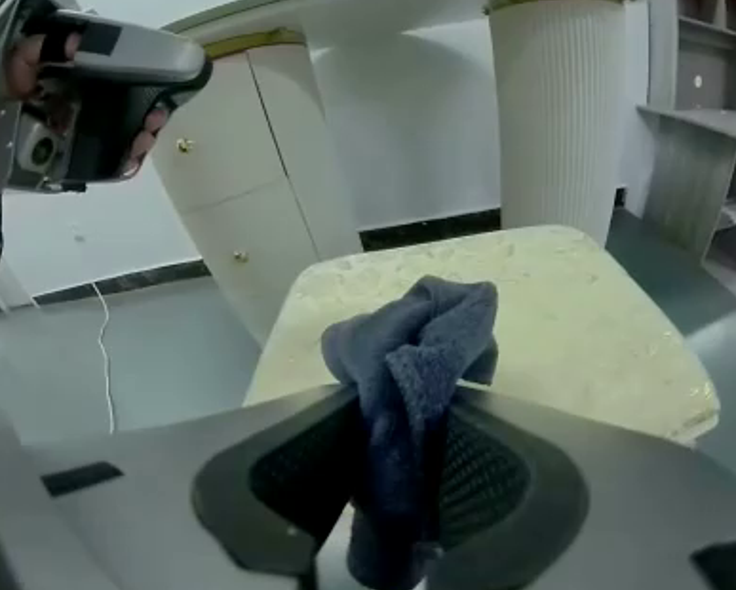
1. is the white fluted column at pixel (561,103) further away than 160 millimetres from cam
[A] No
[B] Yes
B
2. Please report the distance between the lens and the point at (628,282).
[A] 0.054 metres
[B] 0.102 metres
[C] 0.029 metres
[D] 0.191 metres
D
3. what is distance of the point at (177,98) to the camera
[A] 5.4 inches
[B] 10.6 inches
A
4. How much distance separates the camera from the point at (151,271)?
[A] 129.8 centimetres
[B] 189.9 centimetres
A
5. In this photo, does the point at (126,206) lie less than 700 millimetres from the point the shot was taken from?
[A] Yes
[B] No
B
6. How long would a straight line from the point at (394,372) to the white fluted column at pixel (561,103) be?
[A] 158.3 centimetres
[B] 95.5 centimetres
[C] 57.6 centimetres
C
